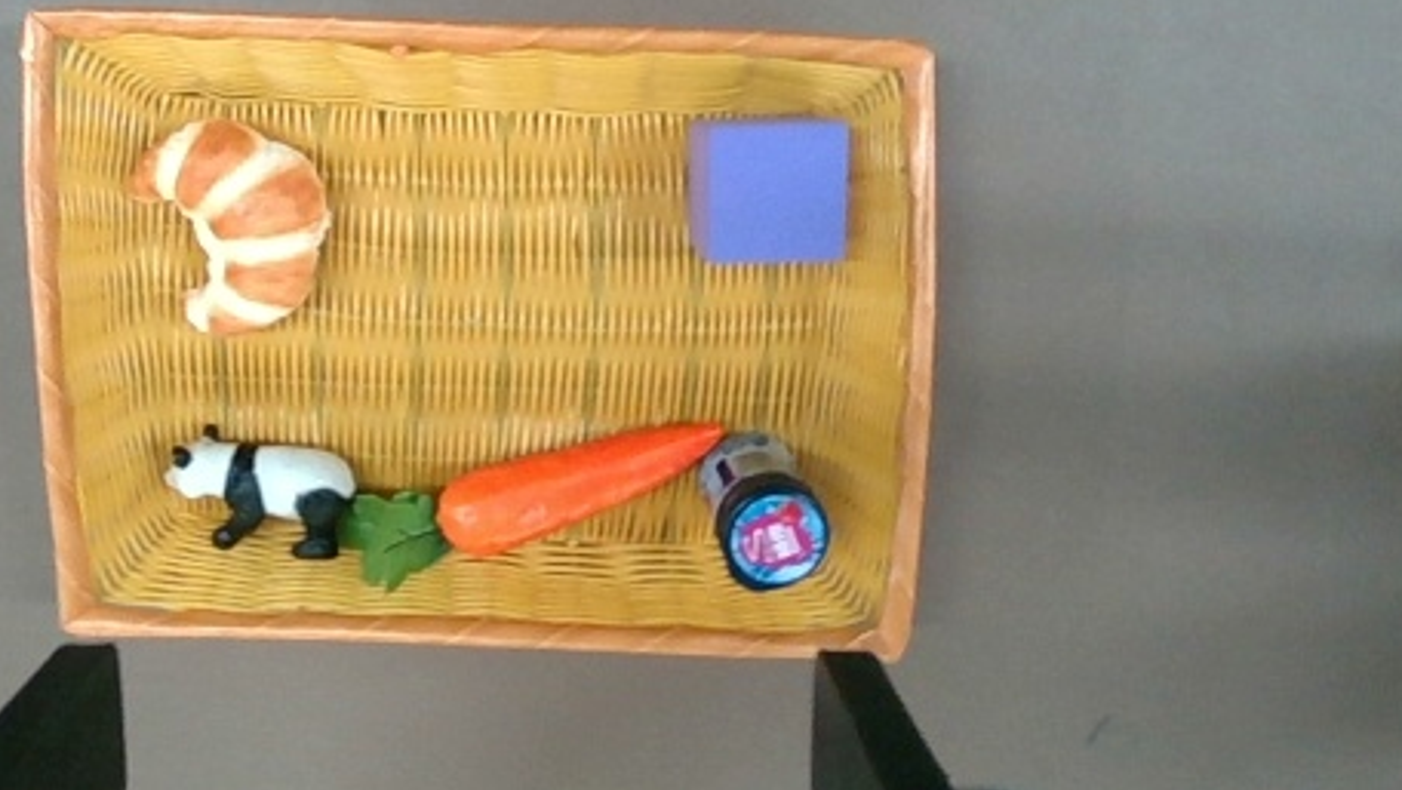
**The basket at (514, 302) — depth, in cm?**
Maybe 58.4 cm.

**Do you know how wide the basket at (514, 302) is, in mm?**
276 mm wide.

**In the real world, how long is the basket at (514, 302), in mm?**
around 392 mm

